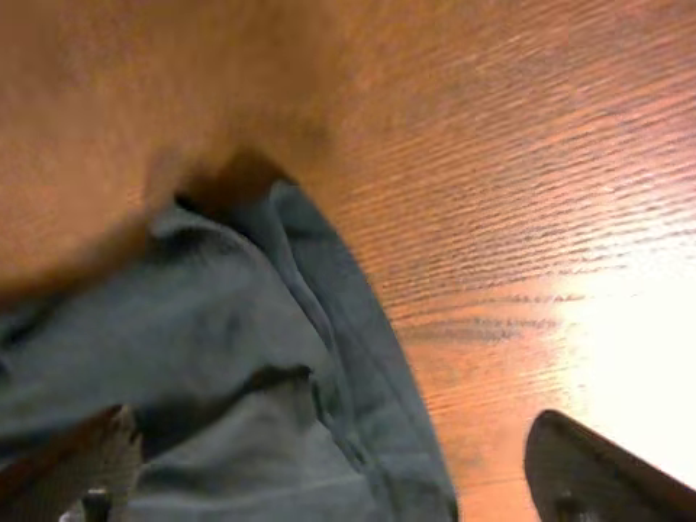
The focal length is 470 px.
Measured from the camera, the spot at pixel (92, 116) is 163 mm away.
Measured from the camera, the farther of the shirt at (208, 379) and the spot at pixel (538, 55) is the shirt at (208, 379).
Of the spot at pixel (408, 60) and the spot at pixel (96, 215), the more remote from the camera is the spot at pixel (96, 215).
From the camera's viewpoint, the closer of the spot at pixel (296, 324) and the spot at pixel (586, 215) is the spot at pixel (586, 215).
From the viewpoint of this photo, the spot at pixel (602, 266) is 163 mm away.
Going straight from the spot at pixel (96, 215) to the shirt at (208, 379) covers 83 mm.
